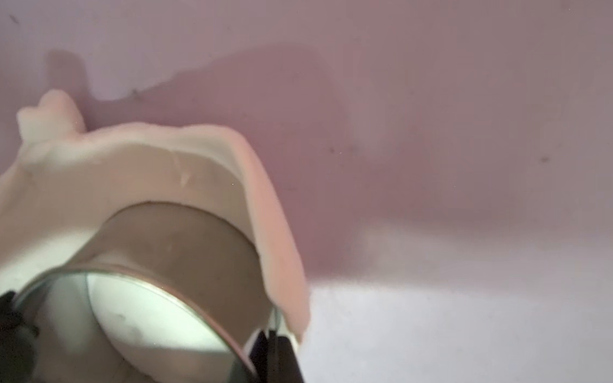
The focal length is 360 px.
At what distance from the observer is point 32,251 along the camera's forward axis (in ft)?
0.345

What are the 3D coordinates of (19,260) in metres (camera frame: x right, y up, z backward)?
(-0.088, -0.020, -0.105)

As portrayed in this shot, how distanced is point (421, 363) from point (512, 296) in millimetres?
33

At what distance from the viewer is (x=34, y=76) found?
0.301 feet

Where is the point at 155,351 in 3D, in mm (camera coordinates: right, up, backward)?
(-49, -47, -117)

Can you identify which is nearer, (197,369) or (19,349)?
(19,349)

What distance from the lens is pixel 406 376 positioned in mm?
123

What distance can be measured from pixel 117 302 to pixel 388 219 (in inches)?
3.34

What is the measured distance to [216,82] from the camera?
0.089 m

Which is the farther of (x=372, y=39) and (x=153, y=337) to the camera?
(x=153, y=337)

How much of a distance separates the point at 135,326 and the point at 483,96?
0.116m

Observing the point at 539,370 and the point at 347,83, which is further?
the point at 539,370

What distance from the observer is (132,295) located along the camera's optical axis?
0.110 metres

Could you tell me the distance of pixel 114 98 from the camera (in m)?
0.093

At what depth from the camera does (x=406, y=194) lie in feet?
0.321

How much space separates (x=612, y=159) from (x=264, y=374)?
0.303ft

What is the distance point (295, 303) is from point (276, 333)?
0.039 ft

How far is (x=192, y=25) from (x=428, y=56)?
0.056 metres

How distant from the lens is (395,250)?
10.5 centimetres

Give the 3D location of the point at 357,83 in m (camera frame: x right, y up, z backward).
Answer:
(0.012, 0.024, -0.087)

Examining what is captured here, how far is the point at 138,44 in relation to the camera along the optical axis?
0.282ft
